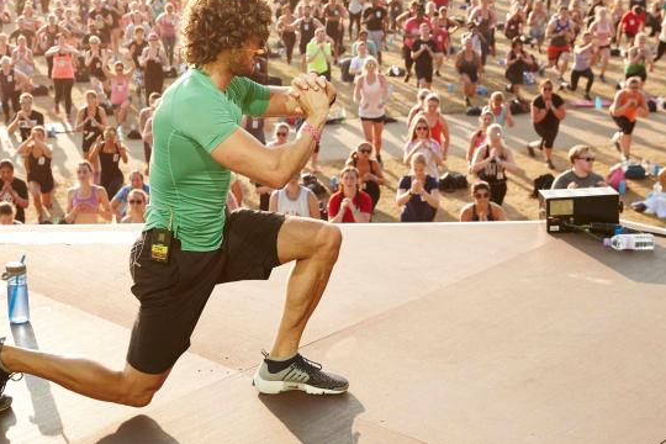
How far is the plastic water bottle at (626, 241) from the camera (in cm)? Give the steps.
Edges: (603, 242), (654, 242)
Real span ≈ 27.8 cm
Apparent span = 654 − 603 = 51 px
Focal length ≈ 1030 px
Depth = focal length × real span ÷ apparent span = 1030 × 27.8 ÷ 51 = 561.5 cm
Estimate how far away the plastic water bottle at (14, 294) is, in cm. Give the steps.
Edges: (14, 260), (18, 325)
Real span ≈ 30.7 cm
Apparent span = √((18 − 14)² + (325 − 260)²) = 65 px
Depth = focal length × real span ÷ apparent span = 1030 × 30.7 ÷ 65 = 486.5 cm
